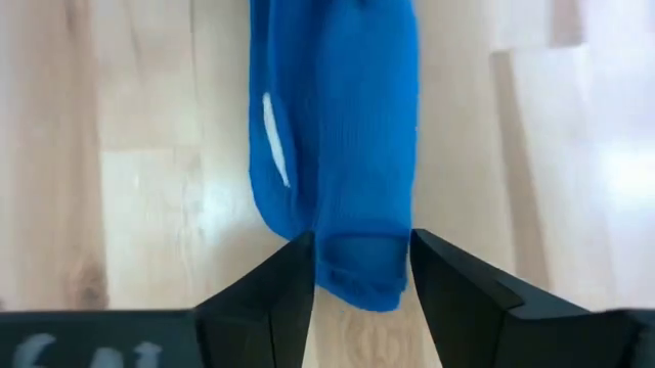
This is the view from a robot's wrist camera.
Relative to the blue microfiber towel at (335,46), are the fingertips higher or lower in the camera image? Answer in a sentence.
The fingertips are lower in the camera image.

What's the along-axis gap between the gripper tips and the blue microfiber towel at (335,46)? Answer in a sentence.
The forward offset of the blue microfiber towel from the gripper's fingertips along the gripper's axis is 3.3 cm.

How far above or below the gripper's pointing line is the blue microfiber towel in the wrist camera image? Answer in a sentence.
In the tool frame, the up-or-down offset from the tool line to the blue microfiber towel is 6.3 cm up.

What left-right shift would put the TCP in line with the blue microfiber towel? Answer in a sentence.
The left/right displacement of the blue microfiber towel relative to the tool tip is 0.9 cm left.

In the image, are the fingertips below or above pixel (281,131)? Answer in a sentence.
The fingertips appear below pixel (281,131) in the image.

